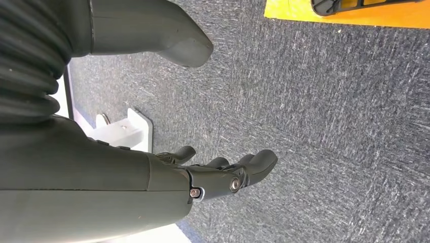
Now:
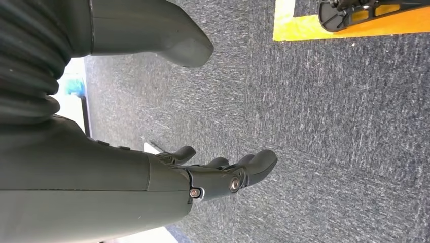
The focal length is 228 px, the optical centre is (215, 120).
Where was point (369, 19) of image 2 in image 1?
[357, 8]
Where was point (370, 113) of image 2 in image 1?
[344, 99]
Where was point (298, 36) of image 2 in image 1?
[289, 16]
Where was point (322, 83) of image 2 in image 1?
[306, 66]
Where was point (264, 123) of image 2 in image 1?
[247, 99]
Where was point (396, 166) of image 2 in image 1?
[358, 149]
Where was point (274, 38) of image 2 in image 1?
[265, 15]
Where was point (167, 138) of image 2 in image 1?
[152, 106]
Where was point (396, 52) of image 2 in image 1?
[376, 44]
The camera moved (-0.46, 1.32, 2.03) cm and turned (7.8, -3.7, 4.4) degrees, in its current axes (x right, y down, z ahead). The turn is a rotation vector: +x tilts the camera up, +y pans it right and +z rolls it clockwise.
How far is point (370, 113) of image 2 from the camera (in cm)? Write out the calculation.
Same point in image 1: (344, 99)
Lens distortion: small
With the camera's turn undone = (344, 99) rotated by (-7.8, 3.7, -4.4) degrees = (362, 119)
Shift in x = 362 − 370 = -8 px, too small to triangulate
Depth by eye ≈ 51.2 cm
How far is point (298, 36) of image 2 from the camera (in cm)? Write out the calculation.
Same point in image 1: (289, 16)
Lens distortion: small
With the camera's turn undone = (289, 16) rotated by (-7.8, 3.7, -4.4) degrees = (294, 44)
Shift in y = 44 − 36 = 8 px, too small to triangulate
Depth by eye ≈ 60.5 cm
